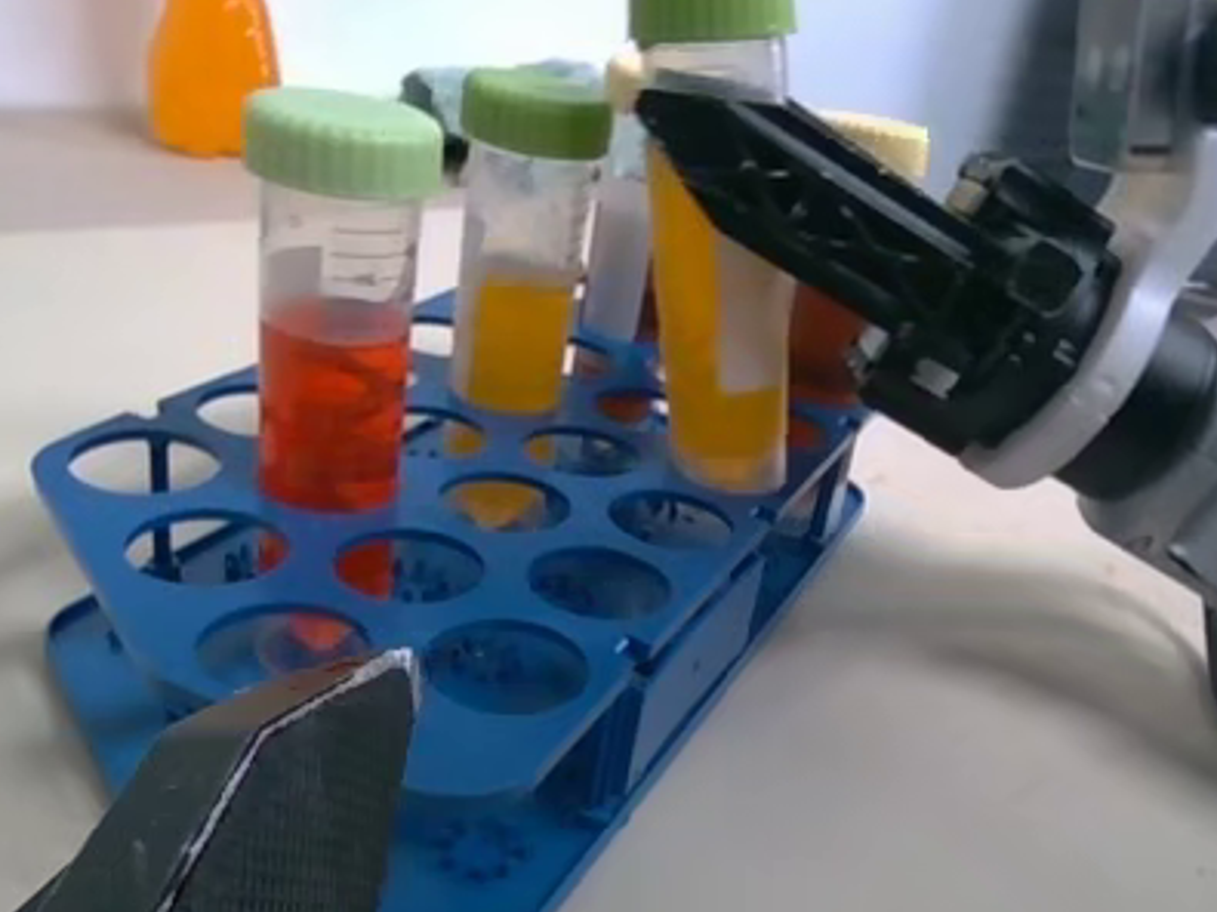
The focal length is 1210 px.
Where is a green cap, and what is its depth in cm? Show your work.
Location: (328, 143)
Edge pixels: (244, 132), (440, 157)
Span in pixels = sqrt((440 - 244)**2 + (157 - 132)**2) = 198 px
Actual span ~ 3.2 cm
Depth = focal length * actual span / span in pixels = 1210 * 3.2 / 198 = 19.6 cm
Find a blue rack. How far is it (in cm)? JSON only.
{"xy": [620, 568], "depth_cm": 24.2}
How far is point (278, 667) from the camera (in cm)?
20.2
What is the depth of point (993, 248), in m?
0.249
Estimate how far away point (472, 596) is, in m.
0.218
